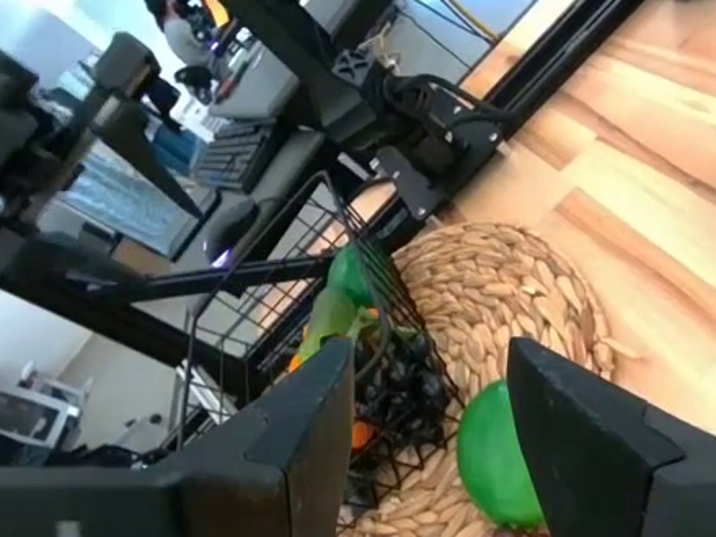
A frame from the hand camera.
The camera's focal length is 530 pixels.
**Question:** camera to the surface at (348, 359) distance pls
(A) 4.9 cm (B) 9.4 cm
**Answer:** (B)

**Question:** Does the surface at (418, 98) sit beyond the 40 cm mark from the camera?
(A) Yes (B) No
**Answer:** (A)

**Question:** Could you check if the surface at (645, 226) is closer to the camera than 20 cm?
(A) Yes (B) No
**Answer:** (B)

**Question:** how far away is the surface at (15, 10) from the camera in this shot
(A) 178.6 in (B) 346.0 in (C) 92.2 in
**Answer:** (A)

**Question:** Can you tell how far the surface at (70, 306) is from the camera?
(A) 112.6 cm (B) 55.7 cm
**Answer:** (B)

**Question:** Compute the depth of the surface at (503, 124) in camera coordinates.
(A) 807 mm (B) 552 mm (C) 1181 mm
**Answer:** (B)

